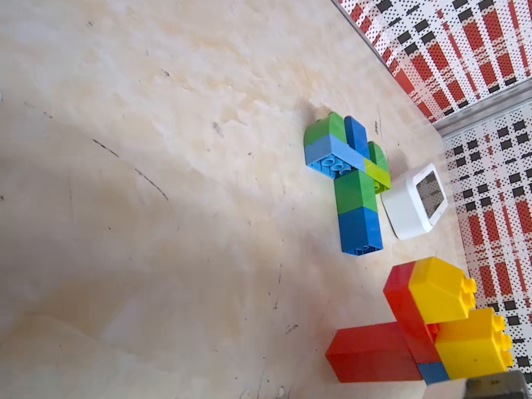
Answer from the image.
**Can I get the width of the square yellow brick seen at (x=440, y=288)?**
It's about 4.5 cm across.

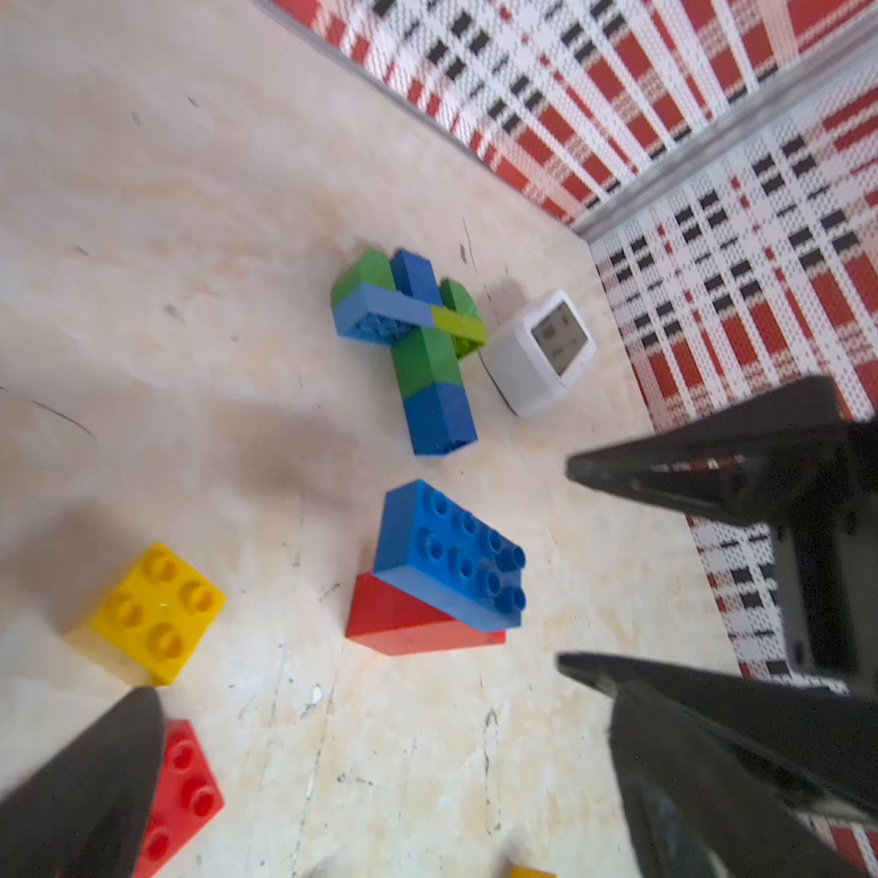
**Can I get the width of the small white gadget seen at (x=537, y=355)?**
It's about 7.5 cm across.

